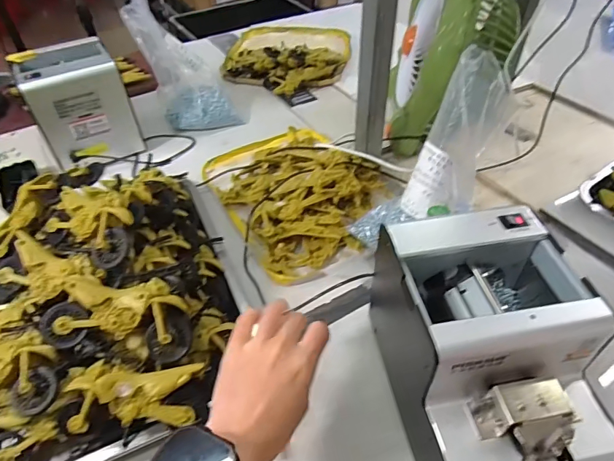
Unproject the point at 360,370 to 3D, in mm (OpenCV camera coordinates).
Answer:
(51, 132, 402)

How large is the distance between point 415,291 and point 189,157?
467 millimetres

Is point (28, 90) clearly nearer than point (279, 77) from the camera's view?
Yes

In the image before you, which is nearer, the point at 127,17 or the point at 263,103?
the point at 127,17

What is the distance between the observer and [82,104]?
59.3 centimetres

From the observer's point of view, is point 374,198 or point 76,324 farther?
point 374,198

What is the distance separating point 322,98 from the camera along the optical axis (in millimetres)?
786

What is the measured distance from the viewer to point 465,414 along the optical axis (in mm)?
302

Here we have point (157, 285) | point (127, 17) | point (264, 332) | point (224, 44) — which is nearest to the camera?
point (264, 332)

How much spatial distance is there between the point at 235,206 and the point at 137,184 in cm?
15.1

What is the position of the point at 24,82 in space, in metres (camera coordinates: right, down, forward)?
(-0.363, -0.190, 0.548)

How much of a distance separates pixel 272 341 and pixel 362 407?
123 mm

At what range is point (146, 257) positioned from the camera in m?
0.404

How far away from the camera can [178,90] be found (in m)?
0.683

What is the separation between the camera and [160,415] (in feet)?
1.150

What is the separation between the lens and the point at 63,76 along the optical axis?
1.835 feet

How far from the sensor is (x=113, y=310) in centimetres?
35.5

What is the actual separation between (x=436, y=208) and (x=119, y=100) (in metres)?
0.469

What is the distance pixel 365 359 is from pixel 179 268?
0.676 ft

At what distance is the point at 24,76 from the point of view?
21.98 inches

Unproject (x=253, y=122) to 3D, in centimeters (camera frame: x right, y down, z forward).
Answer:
(-9.0, -18.2, 71.8)

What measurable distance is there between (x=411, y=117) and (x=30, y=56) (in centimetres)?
55.7

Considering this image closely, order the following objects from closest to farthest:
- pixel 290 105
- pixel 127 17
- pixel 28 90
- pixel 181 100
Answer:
pixel 28 90 → pixel 127 17 → pixel 181 100 → pixel 290 105
